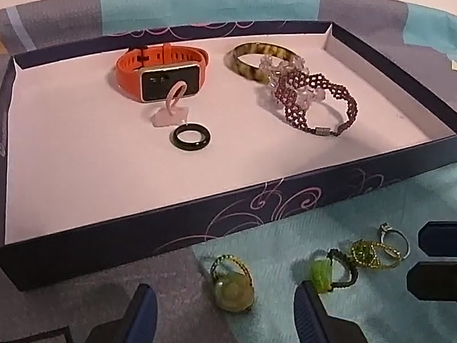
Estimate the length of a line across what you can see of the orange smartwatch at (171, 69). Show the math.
Physical size ≈ 6.3 cm
Endpoints: (117, 79), (207, 64)
Size in pixels = √((207 - 117)² + (79 - 64)²) = 91 px
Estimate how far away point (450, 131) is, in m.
0.234
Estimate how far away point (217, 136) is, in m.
0.222
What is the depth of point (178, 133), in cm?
21.7
